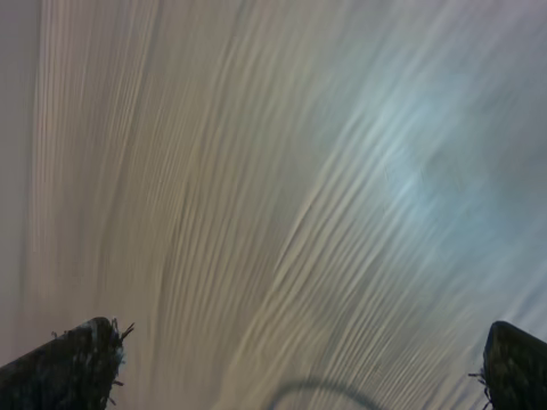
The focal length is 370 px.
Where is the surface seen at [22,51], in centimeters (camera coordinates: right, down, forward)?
(-28.0, -17.2, 43.8)

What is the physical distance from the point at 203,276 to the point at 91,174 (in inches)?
7.36

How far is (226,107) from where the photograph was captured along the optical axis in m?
0.324

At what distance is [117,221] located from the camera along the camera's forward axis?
0.446 metres

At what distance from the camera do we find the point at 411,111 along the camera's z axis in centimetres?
24.3

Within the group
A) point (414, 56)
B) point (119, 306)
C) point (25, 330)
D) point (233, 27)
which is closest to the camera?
point (414, 56)

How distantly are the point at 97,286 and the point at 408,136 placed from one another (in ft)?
1.438

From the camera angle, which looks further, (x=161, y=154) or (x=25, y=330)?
(x=25, y=330)

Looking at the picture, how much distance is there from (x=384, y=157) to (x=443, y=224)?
63mm

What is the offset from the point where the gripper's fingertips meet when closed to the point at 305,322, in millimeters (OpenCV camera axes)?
(21, 72, 239)

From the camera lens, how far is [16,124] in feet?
1.566

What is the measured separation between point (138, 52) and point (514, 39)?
319 mm

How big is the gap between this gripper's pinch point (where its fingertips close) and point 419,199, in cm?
19.0

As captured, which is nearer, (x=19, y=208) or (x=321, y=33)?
(x=321, y=33)

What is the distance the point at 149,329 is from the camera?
0.465 meters

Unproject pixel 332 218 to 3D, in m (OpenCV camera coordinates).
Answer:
(0.048, 0.010, 0.295)

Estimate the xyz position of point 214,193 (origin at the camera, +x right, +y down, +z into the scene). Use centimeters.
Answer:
(-5.4, -1.1, 35.5)

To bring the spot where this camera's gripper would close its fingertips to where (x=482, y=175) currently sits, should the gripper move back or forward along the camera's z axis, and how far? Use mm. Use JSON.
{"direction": "forward", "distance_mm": 134}

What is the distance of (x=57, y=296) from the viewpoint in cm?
56.6

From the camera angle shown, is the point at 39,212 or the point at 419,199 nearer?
the point at 419,199

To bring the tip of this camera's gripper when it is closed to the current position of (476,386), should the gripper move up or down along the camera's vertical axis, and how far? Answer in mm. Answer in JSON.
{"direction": "down", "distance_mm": 102}

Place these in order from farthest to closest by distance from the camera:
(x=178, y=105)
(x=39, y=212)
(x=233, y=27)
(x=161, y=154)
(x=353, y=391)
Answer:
(x=39, y=212) > (x=161, y=154) > (x=178, y=105) > (x=353, y=391) > (x=233, y=27)

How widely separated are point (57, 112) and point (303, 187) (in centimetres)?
33.2

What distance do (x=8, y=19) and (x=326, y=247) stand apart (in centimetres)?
41.1

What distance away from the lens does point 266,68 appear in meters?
0.295

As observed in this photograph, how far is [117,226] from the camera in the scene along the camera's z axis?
0.448 meters

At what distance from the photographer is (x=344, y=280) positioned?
302 millimetres
